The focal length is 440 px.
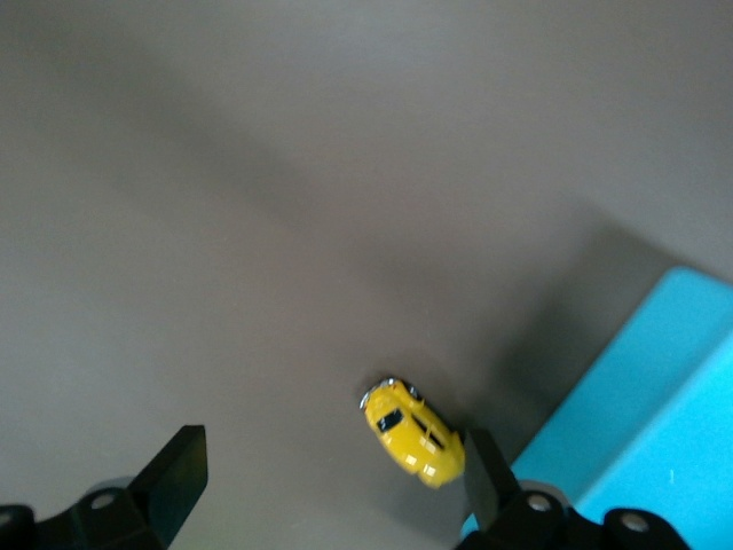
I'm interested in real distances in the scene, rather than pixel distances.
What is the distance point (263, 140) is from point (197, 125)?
0.179 ft

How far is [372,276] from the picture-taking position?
1.193 ft

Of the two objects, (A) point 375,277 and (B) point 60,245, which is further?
(B) point 60,245

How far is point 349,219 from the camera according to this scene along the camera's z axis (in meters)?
0.35

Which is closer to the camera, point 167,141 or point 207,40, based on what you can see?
point 207,40

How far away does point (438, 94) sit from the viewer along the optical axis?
1.029 feet

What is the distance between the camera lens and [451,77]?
30.9 centimetres

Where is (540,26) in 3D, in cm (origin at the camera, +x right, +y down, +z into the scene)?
(11.3, -16.6, 29.2)

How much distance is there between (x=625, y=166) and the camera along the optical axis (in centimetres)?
31.1

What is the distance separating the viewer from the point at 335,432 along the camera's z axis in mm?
418

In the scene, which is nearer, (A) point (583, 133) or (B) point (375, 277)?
(A) point (583, 133)

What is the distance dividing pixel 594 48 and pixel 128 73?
339 millimetres

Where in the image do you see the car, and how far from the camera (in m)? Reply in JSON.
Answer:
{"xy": [415, 430], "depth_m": 0.354}

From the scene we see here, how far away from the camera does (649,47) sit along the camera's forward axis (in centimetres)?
28.7

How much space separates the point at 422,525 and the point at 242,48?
0.46 metres

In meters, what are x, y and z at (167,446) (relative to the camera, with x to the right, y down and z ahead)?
(-0.060, 0.051, 0.131)

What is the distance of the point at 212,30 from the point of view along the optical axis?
0.32 metres

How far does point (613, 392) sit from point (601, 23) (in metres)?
0.24
